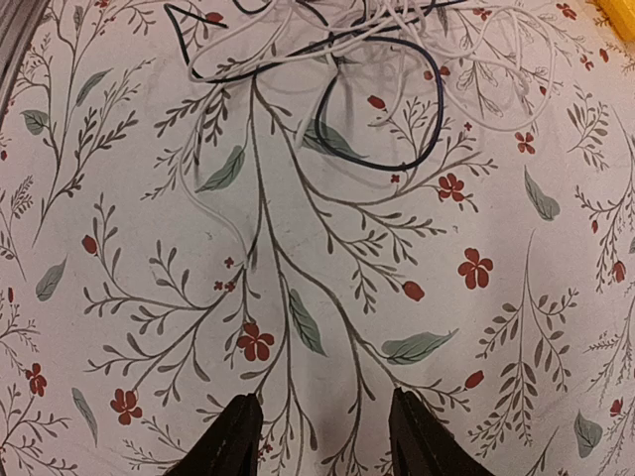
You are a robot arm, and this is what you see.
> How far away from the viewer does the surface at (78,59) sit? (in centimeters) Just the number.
14.9
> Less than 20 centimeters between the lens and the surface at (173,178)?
Yes
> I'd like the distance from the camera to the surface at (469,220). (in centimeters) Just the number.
13.4
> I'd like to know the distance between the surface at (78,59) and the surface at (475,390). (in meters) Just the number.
0.275
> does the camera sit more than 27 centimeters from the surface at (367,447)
No
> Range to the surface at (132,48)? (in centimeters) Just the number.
14.9
